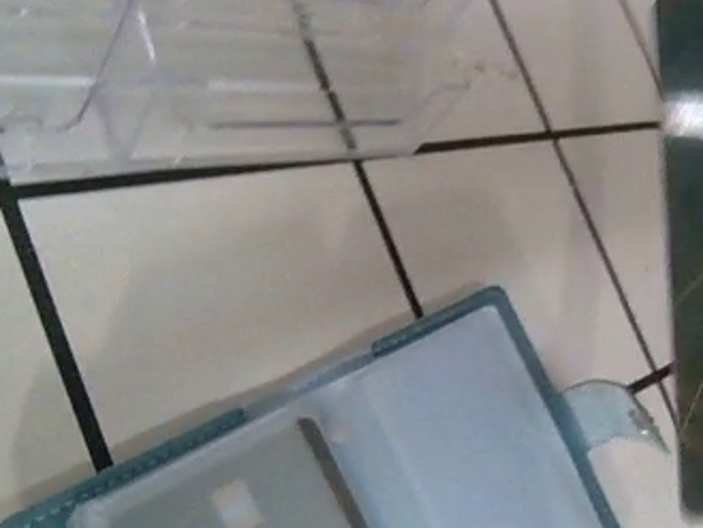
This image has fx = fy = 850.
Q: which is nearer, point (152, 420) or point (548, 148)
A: Point (152, 420).
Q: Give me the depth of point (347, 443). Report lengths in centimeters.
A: Around 20.6 cm.
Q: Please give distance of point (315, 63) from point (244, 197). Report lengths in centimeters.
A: Around 5.7 cm.
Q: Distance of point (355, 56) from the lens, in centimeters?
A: Around 27.4 cm.
